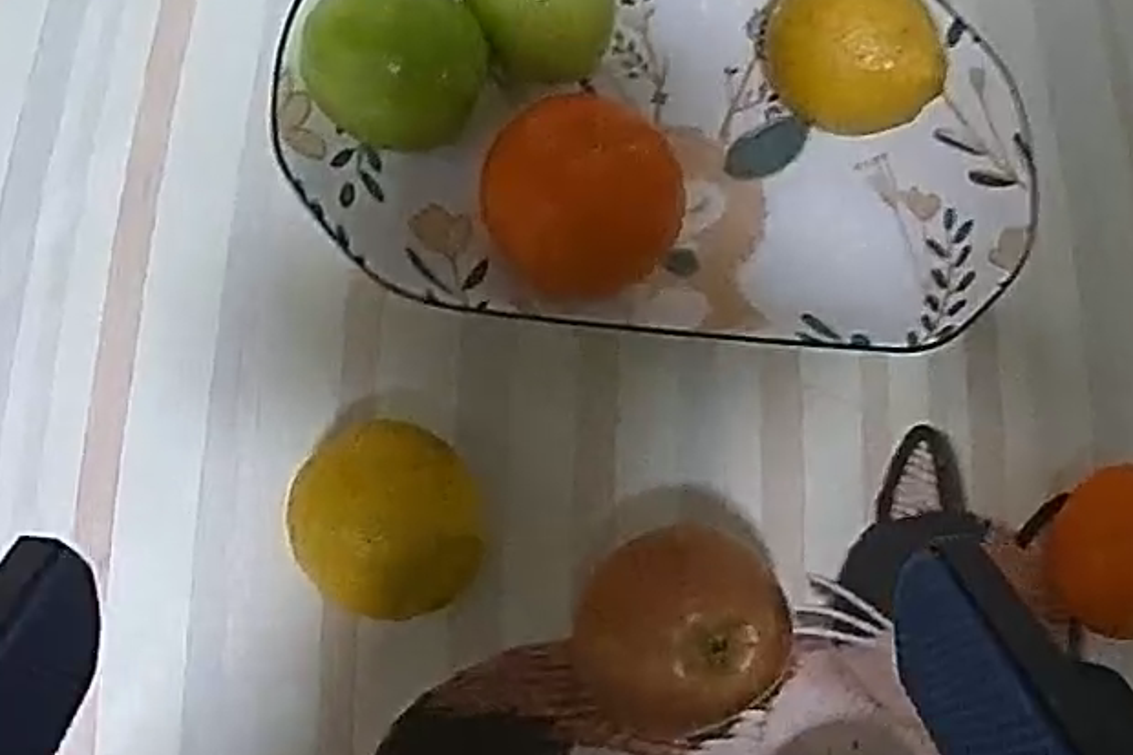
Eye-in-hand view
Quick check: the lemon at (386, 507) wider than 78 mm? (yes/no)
no
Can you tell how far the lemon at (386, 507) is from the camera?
11.8 in
